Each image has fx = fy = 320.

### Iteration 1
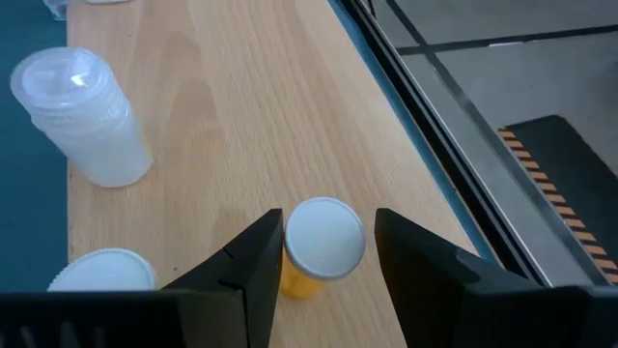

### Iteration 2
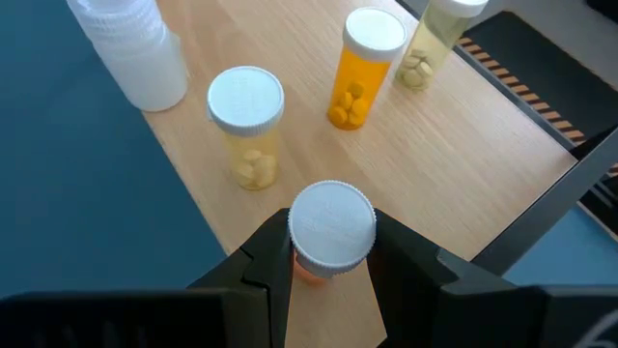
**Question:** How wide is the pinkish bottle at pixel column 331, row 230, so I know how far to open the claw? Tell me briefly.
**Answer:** Around 25 mm across.


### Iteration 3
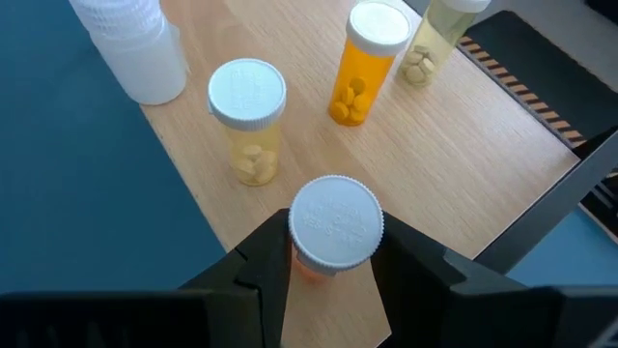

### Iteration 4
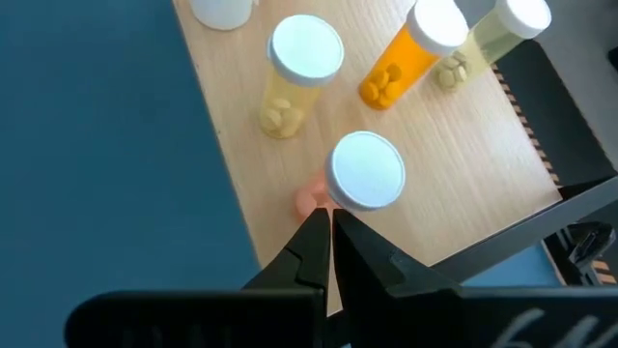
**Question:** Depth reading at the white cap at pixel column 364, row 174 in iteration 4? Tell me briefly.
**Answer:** Looks like 99 mm.

